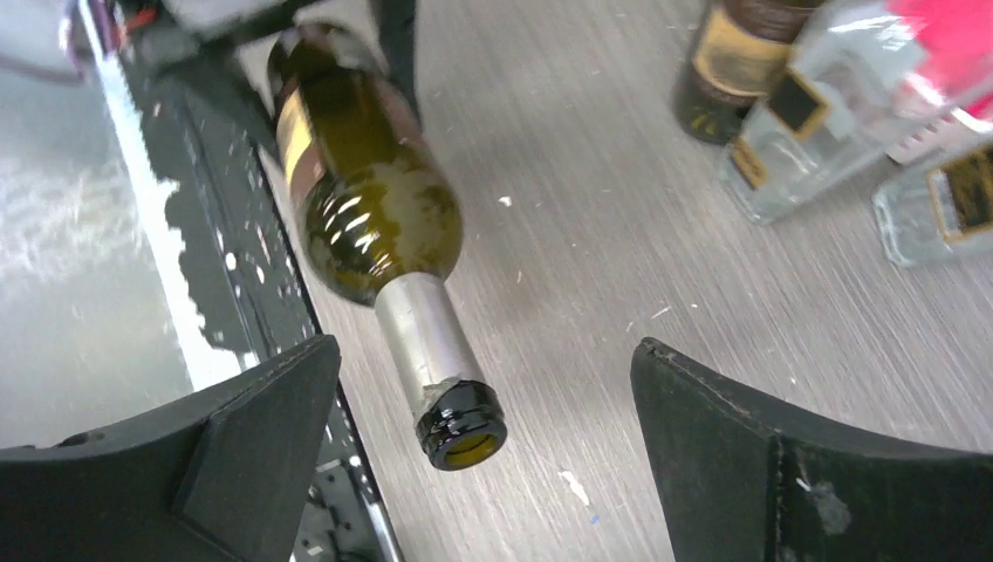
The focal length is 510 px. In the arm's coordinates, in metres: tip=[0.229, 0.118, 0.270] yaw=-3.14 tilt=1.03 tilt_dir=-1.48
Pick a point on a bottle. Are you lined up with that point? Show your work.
Bottle: pixel (374, 201)
Spot straight below the gripper: (532, 356)
Error right in the picture ≈ -0.050 m
Error up in the picture ≈ 0.059 m
Picture right, in the arm's axes = (cos(yaw), sin(yaw)) = (cos(-3.14), sin(-3.14)) = (-1.000, -0.002)
Picture up, in the arm's axes = (-sin(yaw), cos(yaw)) = (0.002, -1.000)
Move = error right × picture right + error up × picture up = -0.050 × (-1.000, -0.002) + 0.059 × (0.002, -1.000) = (0.050, -0.059) m
Goal = tip + move = (0.229, 0.118) + (0.050, -0.059) = (0.279, 0.059) m
Distance to move = √(0.050² + (-0.059)²) = 0.077 m
Lined up (within 0.02 m)? 0.077 ≥ 0.02, so no
